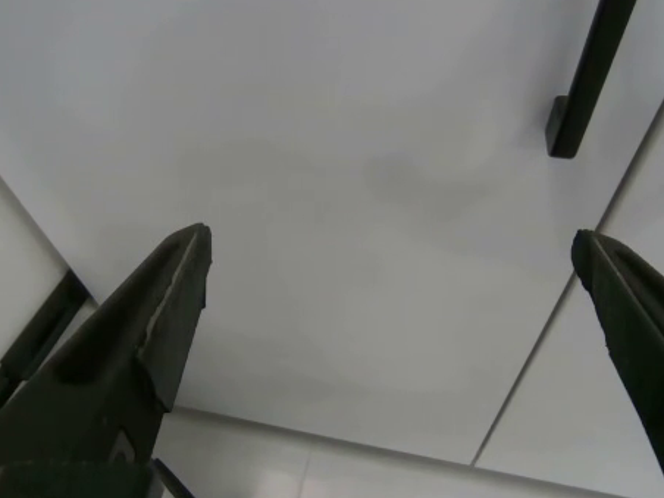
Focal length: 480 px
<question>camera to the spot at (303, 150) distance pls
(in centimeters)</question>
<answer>26.4 cm</answer>
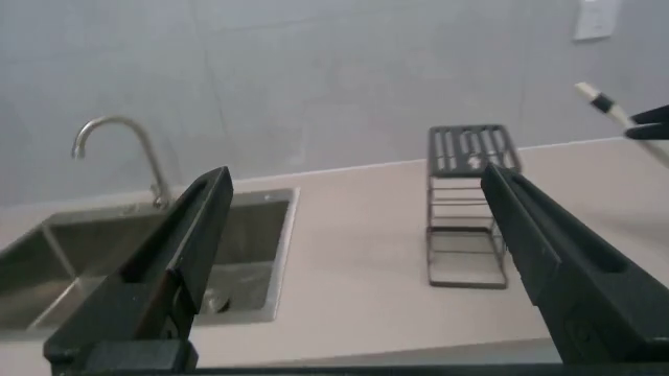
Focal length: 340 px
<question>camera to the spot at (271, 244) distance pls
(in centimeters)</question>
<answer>90.5 cm</answer>
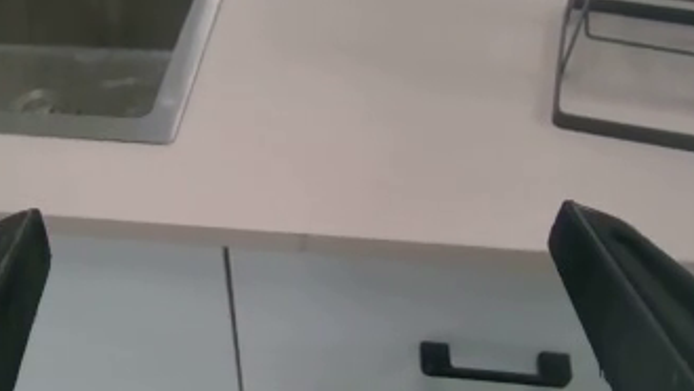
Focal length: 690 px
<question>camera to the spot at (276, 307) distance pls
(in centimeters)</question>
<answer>48.2 cm</answer>
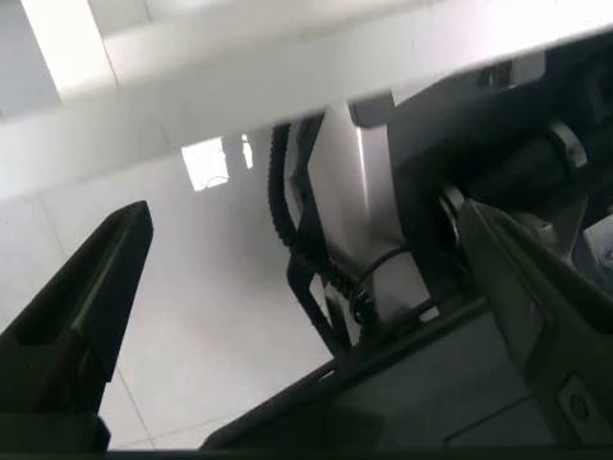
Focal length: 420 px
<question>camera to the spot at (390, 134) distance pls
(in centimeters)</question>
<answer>43.2 cm</answer>
